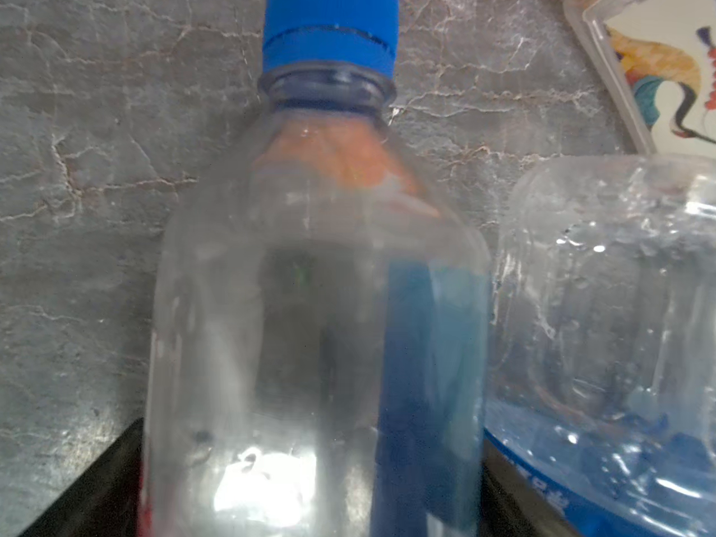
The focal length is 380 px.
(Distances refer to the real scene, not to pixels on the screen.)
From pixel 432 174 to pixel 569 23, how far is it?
0.08 m

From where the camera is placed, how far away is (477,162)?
0.14m

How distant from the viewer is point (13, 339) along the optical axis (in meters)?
0.09

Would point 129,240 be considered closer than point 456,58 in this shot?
Yes

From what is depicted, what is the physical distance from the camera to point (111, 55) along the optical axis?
9.3 cm

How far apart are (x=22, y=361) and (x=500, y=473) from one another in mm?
120

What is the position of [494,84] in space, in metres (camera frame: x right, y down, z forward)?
(0.048, -0.062, 0.138)

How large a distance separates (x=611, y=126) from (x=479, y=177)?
6.1 cm

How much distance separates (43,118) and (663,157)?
0.652 feet

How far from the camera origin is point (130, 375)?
0.344ft

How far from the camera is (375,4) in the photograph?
7.5cm

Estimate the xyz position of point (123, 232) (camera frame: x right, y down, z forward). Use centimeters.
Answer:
(-6.8, -1.0, 10.0)

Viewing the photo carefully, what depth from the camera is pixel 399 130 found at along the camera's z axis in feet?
0.42

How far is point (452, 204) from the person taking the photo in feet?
0.45

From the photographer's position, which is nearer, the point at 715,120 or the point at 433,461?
the point at 433,461

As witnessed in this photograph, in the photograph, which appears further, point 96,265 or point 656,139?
point 656,139

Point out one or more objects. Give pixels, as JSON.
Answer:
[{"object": "bottle", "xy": [315, 318]}]

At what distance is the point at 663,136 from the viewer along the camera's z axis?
140 mm
